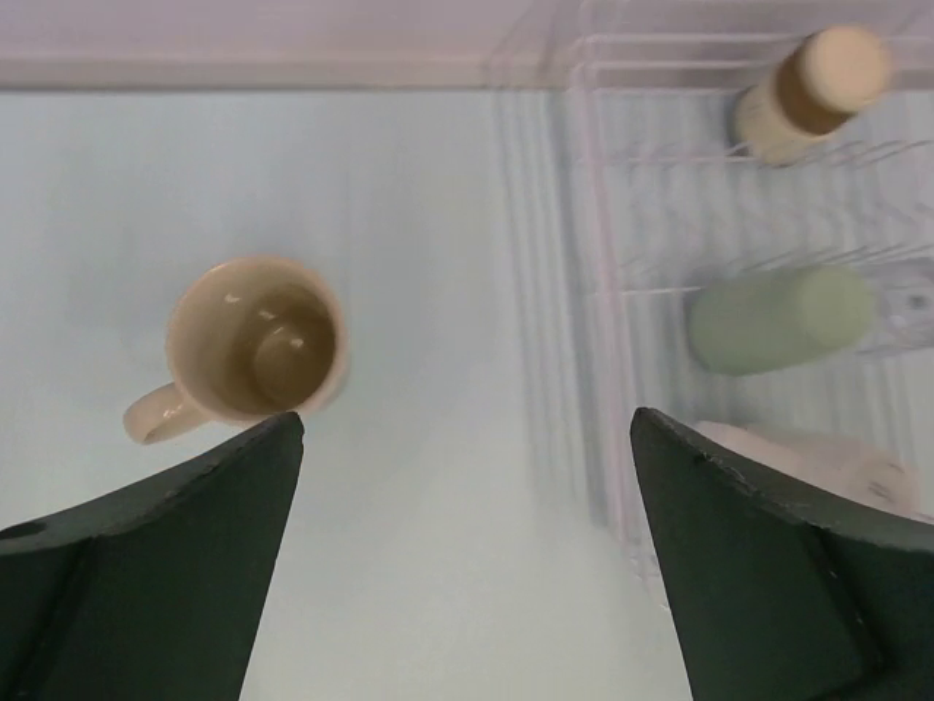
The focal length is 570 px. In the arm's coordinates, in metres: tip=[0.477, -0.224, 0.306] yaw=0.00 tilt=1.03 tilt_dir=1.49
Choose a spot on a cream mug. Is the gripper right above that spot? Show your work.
Cream mug: at (257, 332)
Spot straight below the gripper: (421, 433)
Offset right in the picture ≈ -0.116 m
Offset up in the picture ≈ 0.071 m
Picture right, in the arm's axes = (cos(yaw), sin(yaw)) = (cos(0.00), sin(0.00)) = (1.000, 0.000)
Picture up, in the arm's axes = (-sin(yaw), cos(yaw)) = (0.000, 1.000)
Move = offset right × picture right + offset up × picture up = -0.116 × (1.000, 0.000) + 0.071 × (0.000, 1.000) = (-0.116, 0.071) m
Goal = tip + move = (0.477, -0.224) + (-0.116, 0.071) = (0.361, -0.153) m
Length of the move = √((-0.116)² + 0.071²) = 0.136 m
Lined up (within 0.02 m)? 0.136 ≥ 0.02, so no
